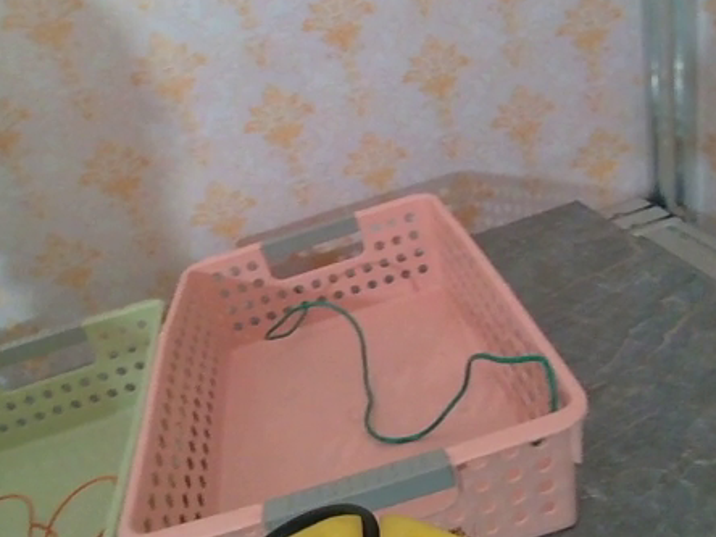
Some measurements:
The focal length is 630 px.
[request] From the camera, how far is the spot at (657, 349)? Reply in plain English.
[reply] Roughly 40 cm from the viewpoint.
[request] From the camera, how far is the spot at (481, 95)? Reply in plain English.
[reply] Roughly 57 cm from the viewpoint.
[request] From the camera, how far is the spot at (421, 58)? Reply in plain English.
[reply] Roughly 55 cm from the viewpoint.
